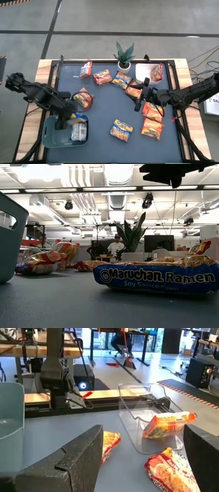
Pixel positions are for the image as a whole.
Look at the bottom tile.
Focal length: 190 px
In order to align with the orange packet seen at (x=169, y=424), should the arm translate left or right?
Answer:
Right
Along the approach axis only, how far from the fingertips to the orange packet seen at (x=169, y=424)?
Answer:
0.314m
